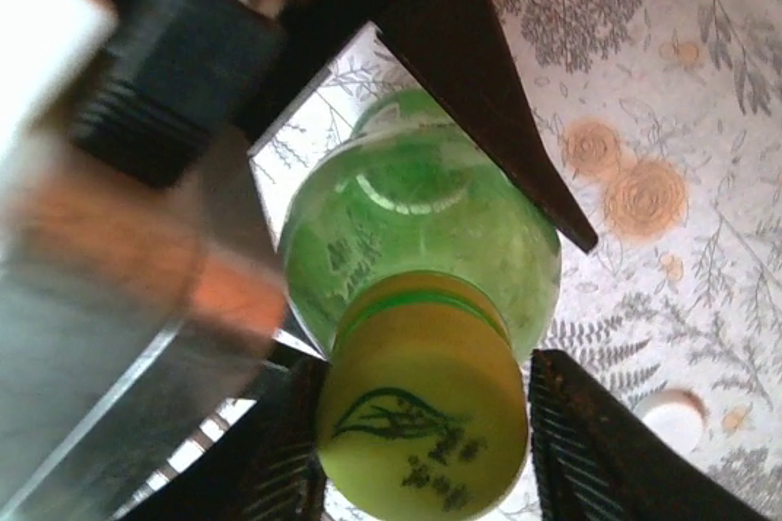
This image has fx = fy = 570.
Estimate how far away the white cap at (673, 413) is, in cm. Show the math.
Real size ≈ 3.8 cm
Edge pixels: (654, 393), (699, 439)
Size in pixels = √((699 − 654)² + (439 − 393)²) = 64 px
Depth = focal length × real size / size in pixels = 570 × 3.8 / 64 = 33.8 cm
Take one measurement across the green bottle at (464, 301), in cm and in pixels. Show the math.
Real size ≈ 5.5 cm
Edge pixels: (307, 330), (558, 284)
Size in pixels = √((558 − 307)² + (330 − 284)²) = 255 px
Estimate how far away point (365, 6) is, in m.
0.093
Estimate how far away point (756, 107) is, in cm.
29.4
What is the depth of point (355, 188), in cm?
11.8
